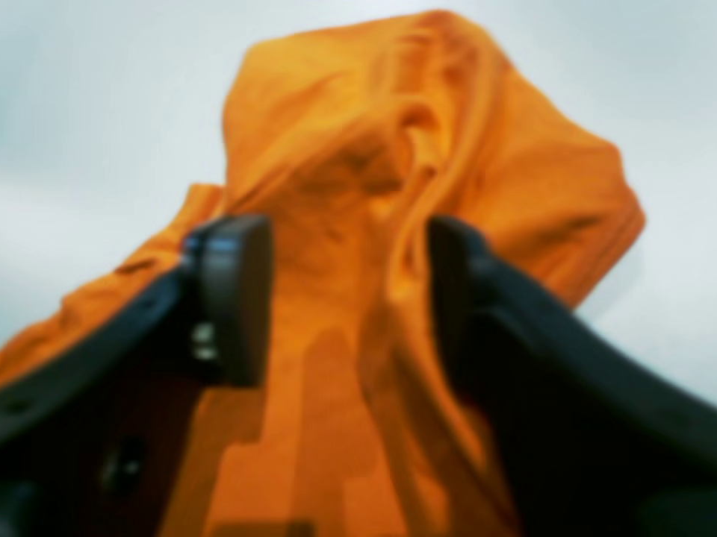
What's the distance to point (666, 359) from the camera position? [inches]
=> 4.7 in
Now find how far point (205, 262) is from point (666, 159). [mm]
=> 144 mm
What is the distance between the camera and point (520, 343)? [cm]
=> 7.0 cm
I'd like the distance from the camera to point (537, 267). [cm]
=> 11.3 cm
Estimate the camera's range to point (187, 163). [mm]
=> 198 mm
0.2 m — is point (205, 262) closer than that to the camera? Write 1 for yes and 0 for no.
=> 1
